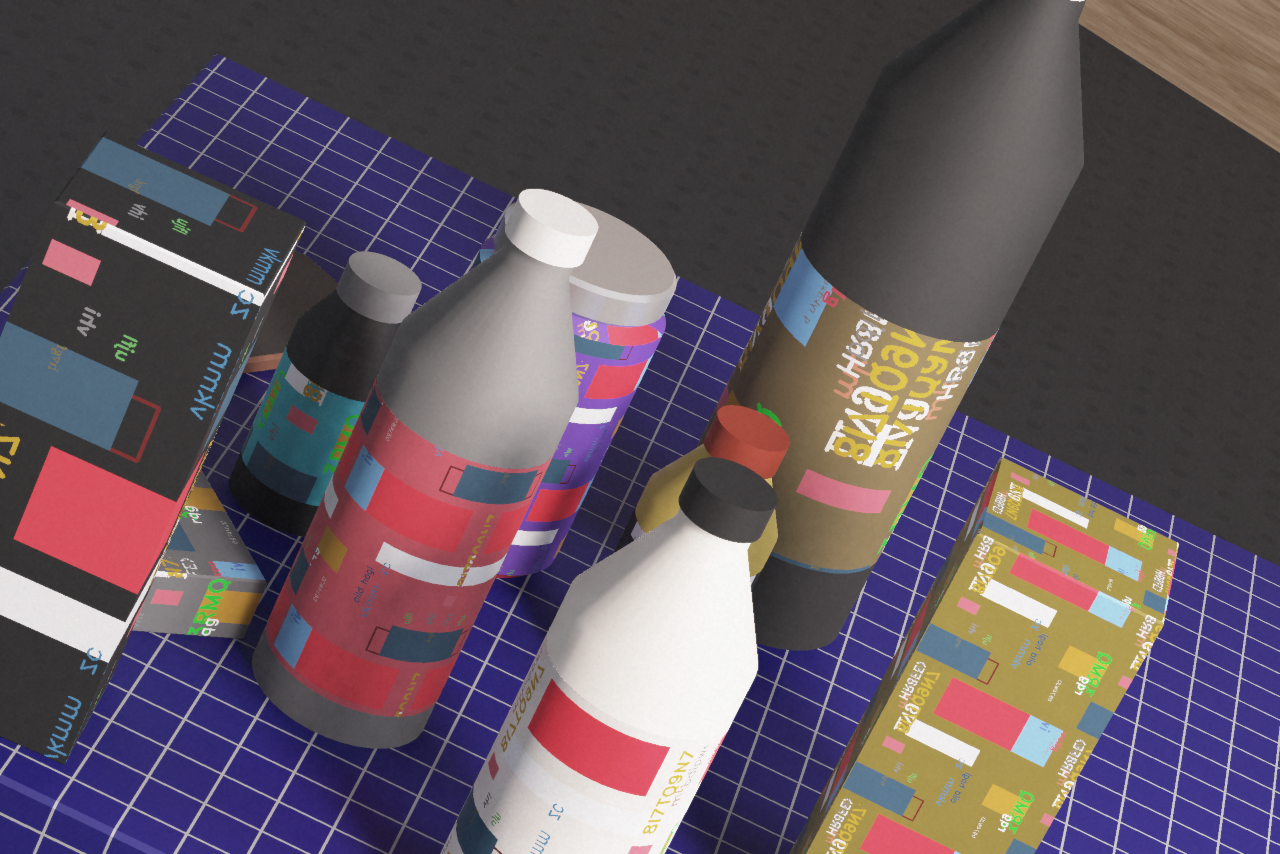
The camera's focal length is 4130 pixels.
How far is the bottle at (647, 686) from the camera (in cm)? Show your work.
True size ≈ 6.8 cm
Edge pixels: (545, 636), (728, 726)
Apparent size = √((728 - 545)² + (726 - 636)²) = 204 px
Distance = focal length · true size / apparent size = 4130 · 6.8 / 204 = 137.7 cm
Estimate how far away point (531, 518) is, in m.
1.63
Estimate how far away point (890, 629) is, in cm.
174.8
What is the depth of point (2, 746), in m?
1.41
